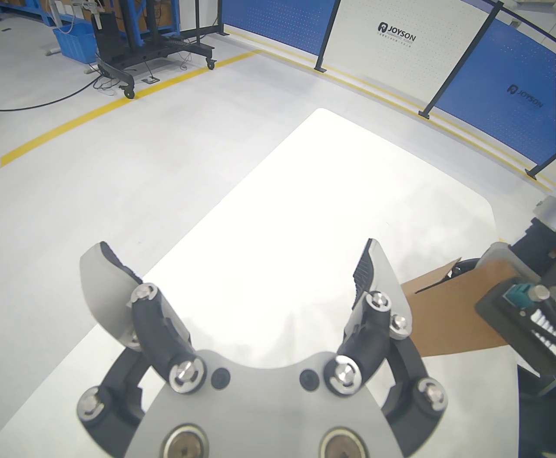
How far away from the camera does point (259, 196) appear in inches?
15.20

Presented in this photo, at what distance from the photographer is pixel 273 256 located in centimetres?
32.5

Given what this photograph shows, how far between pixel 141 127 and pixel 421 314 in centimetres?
174.7

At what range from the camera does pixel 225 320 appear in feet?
0.858

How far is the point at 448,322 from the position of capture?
8.73 inches

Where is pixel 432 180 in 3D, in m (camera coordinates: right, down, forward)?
(0.462, -0.145, 0.555)

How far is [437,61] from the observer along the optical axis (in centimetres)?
196.1

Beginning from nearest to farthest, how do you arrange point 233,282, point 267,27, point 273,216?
point 233,282, point 273,216, point 267,27

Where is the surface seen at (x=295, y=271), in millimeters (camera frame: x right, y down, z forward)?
(46, 59, 320)

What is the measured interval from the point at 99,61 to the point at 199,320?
2292 mm

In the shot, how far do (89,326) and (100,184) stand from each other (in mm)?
737

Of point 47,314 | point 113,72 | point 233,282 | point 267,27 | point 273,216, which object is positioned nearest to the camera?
point 233,282

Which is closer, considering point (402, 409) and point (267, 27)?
point (402, 409)

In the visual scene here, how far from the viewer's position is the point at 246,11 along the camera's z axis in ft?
8.336

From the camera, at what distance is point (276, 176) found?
424 mm

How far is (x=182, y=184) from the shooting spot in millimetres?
1177

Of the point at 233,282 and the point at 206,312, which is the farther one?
the point at 233,282

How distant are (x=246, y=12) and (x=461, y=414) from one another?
3.933 m

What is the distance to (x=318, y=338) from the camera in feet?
0.897

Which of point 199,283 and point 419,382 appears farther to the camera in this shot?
point 199,283

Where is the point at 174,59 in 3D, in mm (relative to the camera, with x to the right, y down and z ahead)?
(-967, -1847, 2105)

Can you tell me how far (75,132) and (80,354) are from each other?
1.655 metres

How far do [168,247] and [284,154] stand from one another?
0.741 metres
